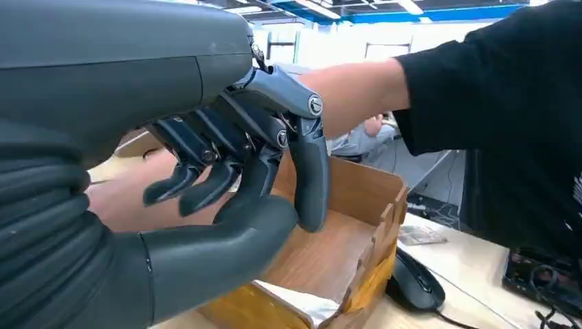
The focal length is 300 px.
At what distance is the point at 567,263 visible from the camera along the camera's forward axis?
37.3cm

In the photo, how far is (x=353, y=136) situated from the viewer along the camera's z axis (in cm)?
224.9

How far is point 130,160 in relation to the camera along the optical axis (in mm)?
707
